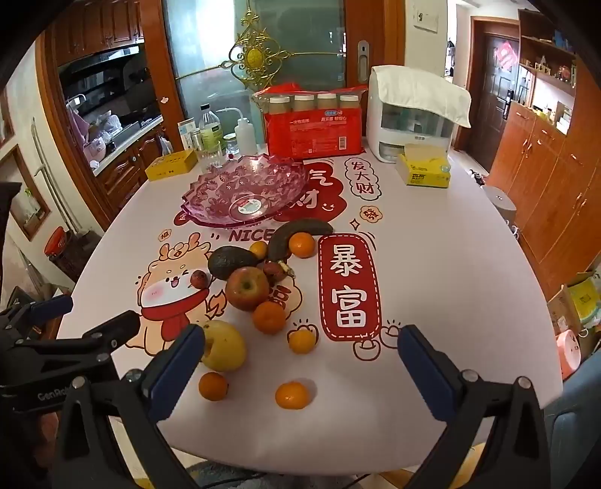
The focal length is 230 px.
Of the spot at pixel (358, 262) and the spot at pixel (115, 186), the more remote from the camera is the spot at pixel (115, 186).
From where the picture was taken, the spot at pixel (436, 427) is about 206 mm away.
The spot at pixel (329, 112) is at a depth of 536 mm.
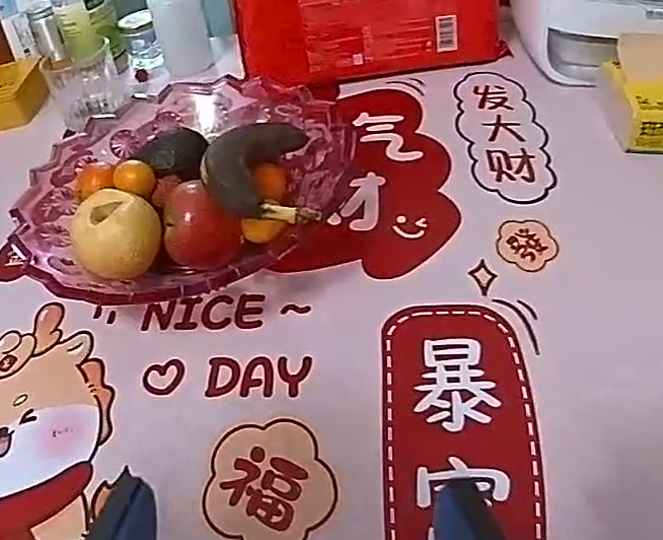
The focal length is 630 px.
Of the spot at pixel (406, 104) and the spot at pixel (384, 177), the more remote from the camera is the spot at pixel (406, 104).
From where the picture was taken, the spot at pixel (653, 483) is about 323 mm away.
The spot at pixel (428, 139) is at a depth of 570 mm.
